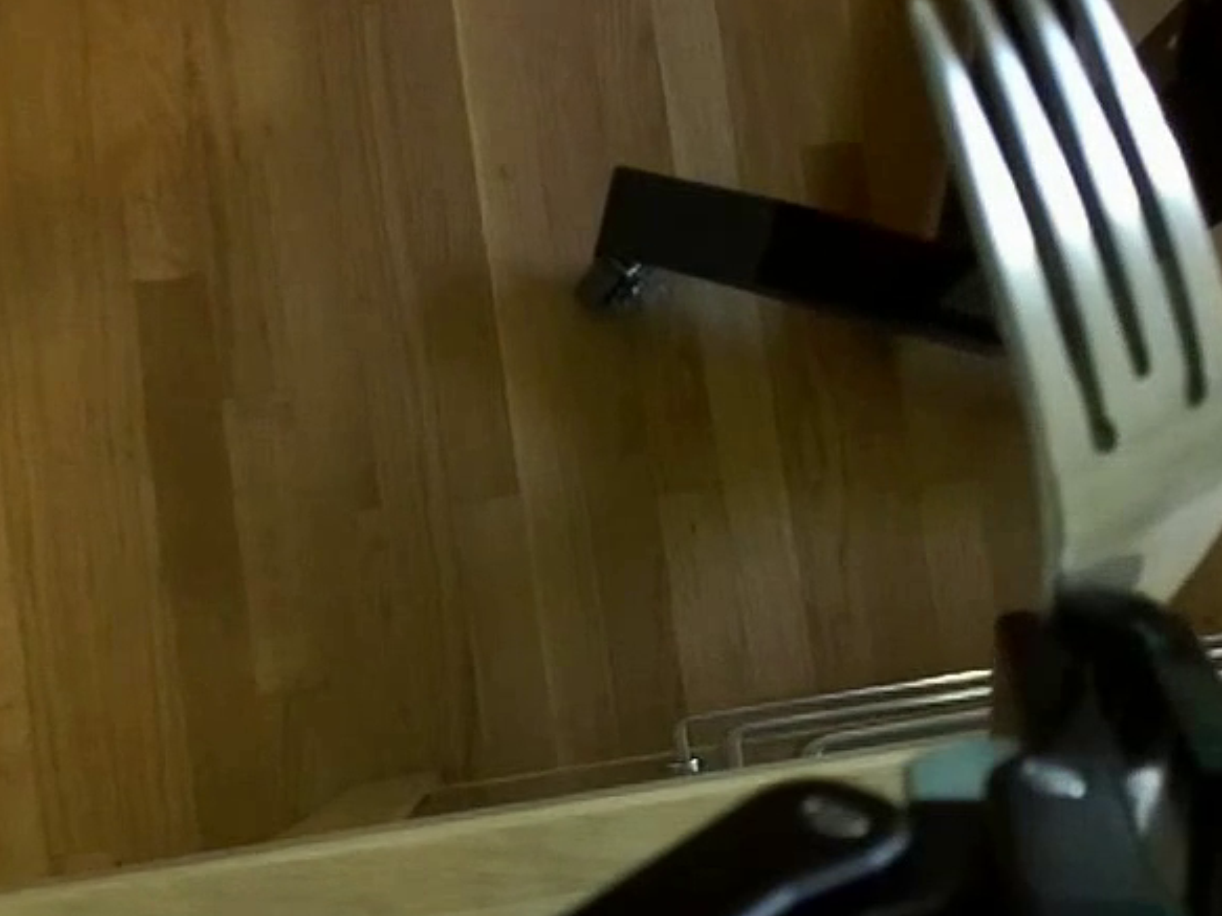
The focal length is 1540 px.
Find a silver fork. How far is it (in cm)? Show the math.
Pixel: (1103, 269)
Endpoints: (993, 302), (1213, 248)
Span in pixels = √((1213 − 993)² + (302 − 248)²) = 227 px
Physical span ≈ 2.2 cm
Distance from the camera = focal length × physical span ÷ span in pixels = 1540 × 2.2 ÷ 227 = 14.9 cm
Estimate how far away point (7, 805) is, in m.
1.21
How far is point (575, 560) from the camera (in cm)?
130.0
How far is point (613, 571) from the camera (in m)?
1.30
